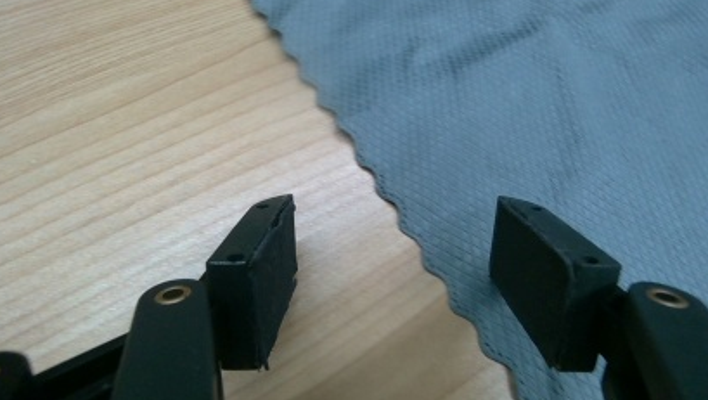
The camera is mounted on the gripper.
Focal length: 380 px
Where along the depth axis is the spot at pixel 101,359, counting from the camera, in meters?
0.062

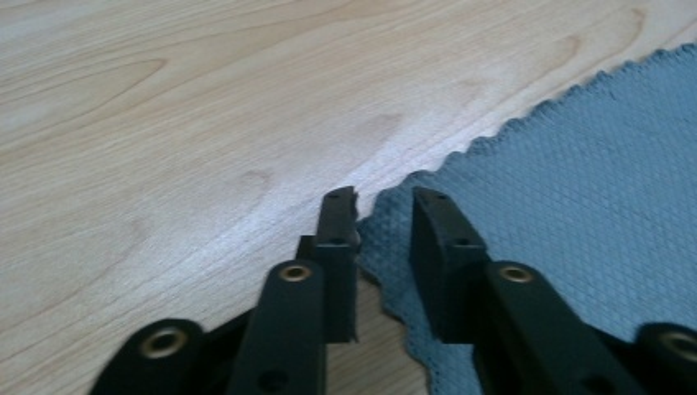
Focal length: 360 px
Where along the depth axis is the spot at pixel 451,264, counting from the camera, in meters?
0.072

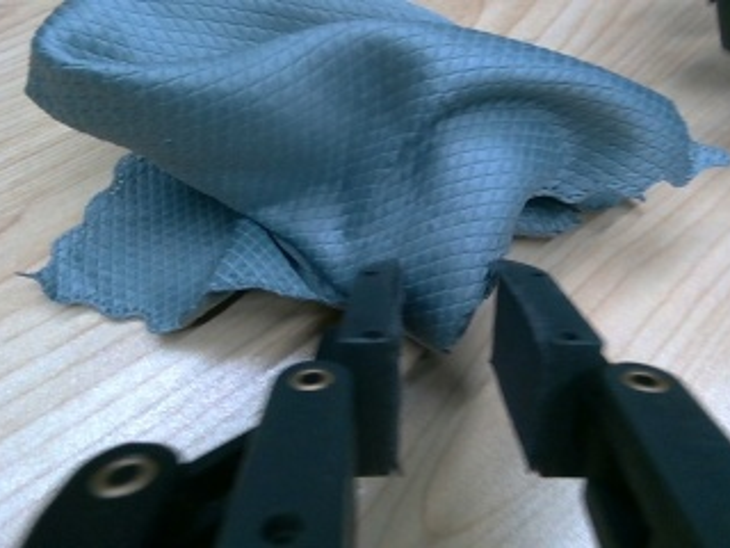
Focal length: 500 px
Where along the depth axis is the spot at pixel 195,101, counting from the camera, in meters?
0.090

